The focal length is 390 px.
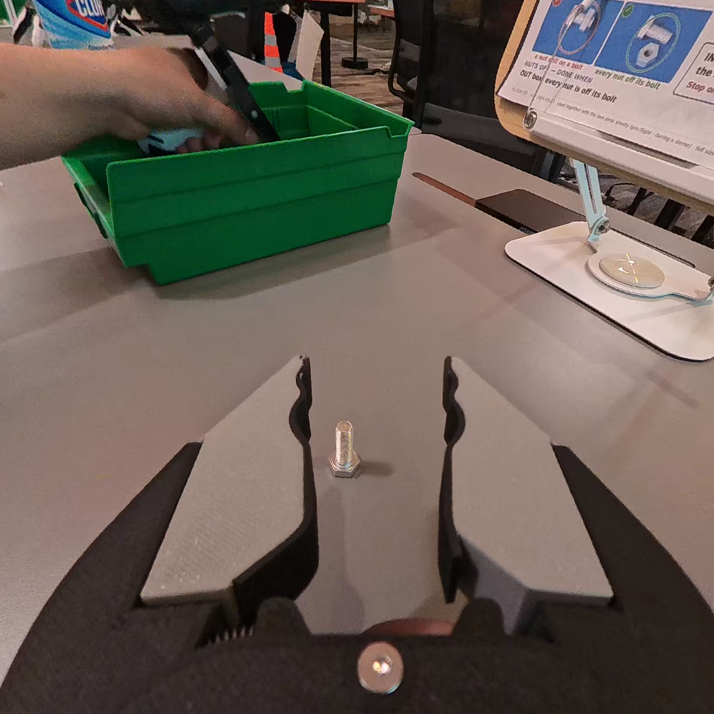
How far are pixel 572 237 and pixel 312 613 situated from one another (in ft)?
1.574

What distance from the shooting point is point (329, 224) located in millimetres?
431

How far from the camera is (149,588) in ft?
0.198

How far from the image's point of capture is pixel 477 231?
482mm

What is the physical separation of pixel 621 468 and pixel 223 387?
26.8 centimetres

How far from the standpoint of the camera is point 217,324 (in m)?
0.331

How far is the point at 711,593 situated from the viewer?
0.178m

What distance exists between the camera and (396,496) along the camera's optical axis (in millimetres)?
217

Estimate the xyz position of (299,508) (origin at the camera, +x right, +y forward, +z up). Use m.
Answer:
(-0.011, 0.074, -0.030)

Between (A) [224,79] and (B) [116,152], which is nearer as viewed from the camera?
(A) [224,79]

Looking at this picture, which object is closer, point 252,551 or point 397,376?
point 252,551

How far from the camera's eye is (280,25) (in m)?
3.916

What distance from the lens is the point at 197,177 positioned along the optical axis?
0.327 meters

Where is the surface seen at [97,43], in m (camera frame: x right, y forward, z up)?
(-0.367, 0.638, 0.440)

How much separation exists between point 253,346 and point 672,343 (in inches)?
13.81

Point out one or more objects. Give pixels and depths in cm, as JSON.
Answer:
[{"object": "bolt", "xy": [344, 451], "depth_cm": 21.9}, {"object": "table", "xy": [417, 309], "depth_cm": 35.7}]

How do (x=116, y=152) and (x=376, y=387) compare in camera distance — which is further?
(x=116, y=152)

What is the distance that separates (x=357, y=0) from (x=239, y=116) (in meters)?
4.529
